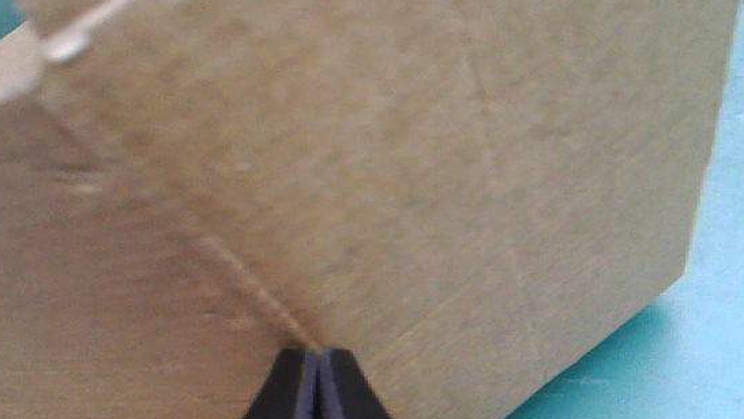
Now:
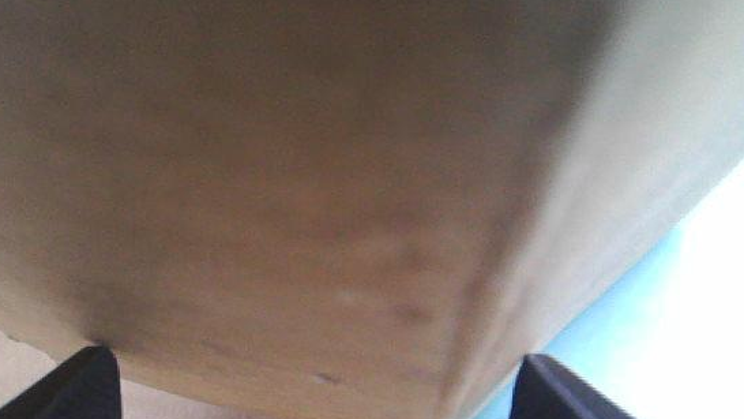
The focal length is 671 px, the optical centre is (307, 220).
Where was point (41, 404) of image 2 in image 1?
on the gripper
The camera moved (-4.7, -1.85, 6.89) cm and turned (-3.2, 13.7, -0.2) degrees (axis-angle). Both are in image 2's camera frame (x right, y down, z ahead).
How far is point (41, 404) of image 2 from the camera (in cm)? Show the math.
Match in image 1: it moves with the camera, so can't triangulate
Depth: about 9.5 cm
